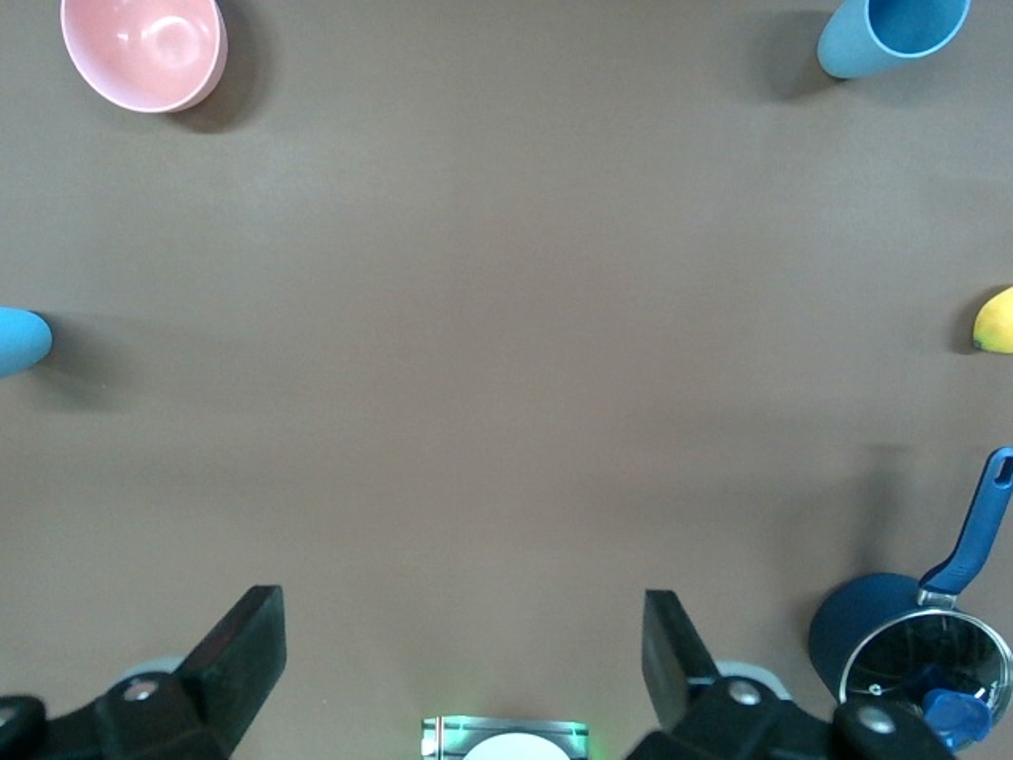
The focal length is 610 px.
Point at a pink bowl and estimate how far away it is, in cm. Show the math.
Location: (149, 56)
Edge pixels: (70, 56), (225, 56)
Span in the image = 225 - 70 = 155 px
Real span ≈ 13.2 cm
Distance = focal length * real span / span in the image = 610 * 13.2 / 155 = 51.9 cm
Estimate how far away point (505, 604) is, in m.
0.688
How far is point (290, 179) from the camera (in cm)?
59.3
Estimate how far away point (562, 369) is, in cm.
62.8
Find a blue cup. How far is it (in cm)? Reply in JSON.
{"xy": [857, 54], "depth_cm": 49.9}
